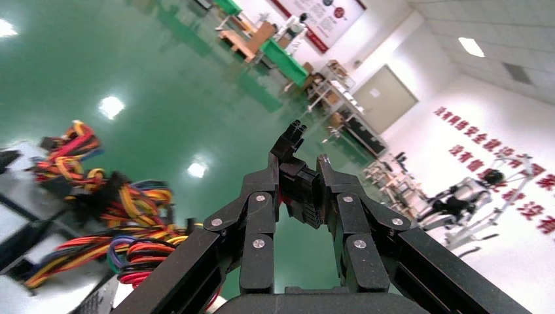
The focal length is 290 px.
Operator: i need the depth for the point at column 372, row 116
I need it in meters. Reply in plain English.
Robot: Looking through the camera, the point at column 372, row 116 is about 7.79 m away.
Operator: How much deeper does the point at column 362, row 33 sit in the image than the point at column 224, row 241, in meters? Reply in plain English.
Robot: Measured from the camera, the point at column 362, row 33 sits behind the point at column 224, row 241 by 6.91 m.
Operator: How far away does the point at column 529, row 212 sit from the point where this was shot, in meters? Reply in plain English.
Robot: The point at column 529, row 212 lies at roughly 4.46 m from the camera.
Operator: Determine whether the point at column 433, row 218 or the point at column 435, row 258 is closer to the camera. Reply in plain English.
Robot: Depth-wise, of the point at column 433, row 218 and the point at column 435, row 258, the nearer is the point at column 435, row 258.
Operator: What's the distance between the point at column 529, row 212 and the point at column 433, row 218, in meters? Reply in plain English.
Robot: The Euclidean distance from the point at column 529, row 212 to the point at column 433, row 218 measures 1.67 m.
Operator: distance from the point at column 372, row 116 to the point at column 362, row 33, in meters? Reply in plain English.
Robot: From the point at column 372, row 116 to the point at column 362, row 33 it is 2.15 m.
Operator: What depth would a depth sensor at the camera report for the point at column 336, row 52, in meters? Reply in plain English.
Robot: From the viewpoint of this photo, the point at column 336, row 52 is 7.18 m away.
